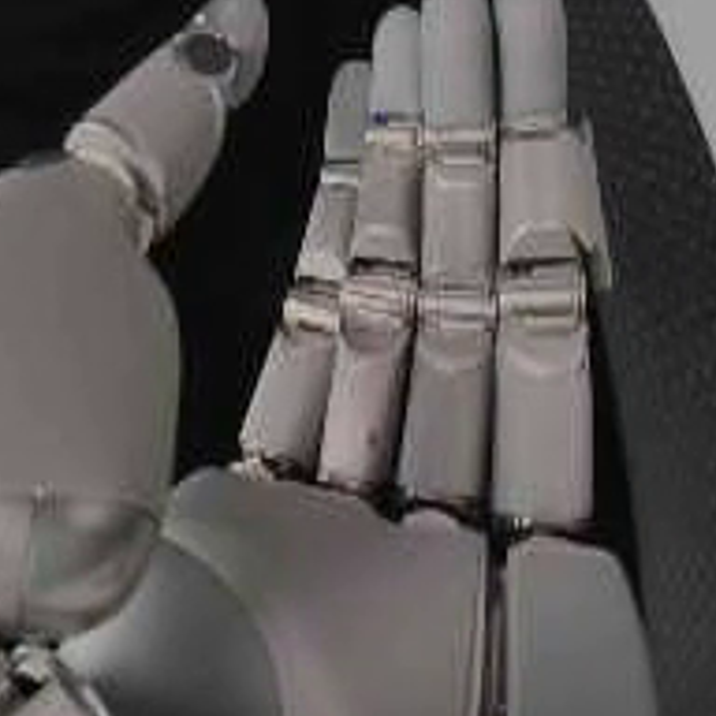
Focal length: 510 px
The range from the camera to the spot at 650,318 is 23.6 centimeters.
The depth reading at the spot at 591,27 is 23.0 centimeters.
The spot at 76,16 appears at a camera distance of 69.2 centimeters.
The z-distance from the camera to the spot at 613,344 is 27.5 centimeters.
